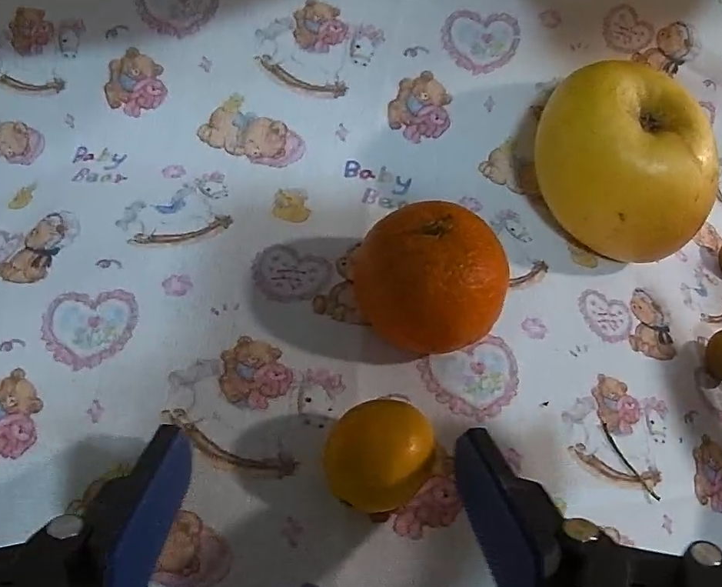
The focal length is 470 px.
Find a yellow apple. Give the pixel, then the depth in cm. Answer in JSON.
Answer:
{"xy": [625, 162], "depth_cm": 14.9}

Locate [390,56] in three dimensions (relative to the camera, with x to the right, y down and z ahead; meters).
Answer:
(0.015, -0.104, 0.190)

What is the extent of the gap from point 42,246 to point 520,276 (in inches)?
7.70

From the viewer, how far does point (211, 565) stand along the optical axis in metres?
0.11

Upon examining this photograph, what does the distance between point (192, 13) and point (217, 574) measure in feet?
0.67

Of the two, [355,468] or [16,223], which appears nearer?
[355,468]

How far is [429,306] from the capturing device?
133 millimetres

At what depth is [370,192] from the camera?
199mm

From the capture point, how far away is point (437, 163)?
0.697ft

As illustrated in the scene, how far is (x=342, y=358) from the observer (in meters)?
0.15

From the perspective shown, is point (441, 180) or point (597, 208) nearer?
point (597, 208)

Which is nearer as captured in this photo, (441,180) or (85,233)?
(85,233)

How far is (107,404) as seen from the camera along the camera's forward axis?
0.417 ft

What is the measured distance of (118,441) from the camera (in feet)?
0.40

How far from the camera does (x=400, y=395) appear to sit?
0.15 metres

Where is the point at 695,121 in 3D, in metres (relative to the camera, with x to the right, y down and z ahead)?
(0.136, -0.069, 0.146)

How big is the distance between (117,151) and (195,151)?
0.04 metres

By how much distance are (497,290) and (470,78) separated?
0.11 m
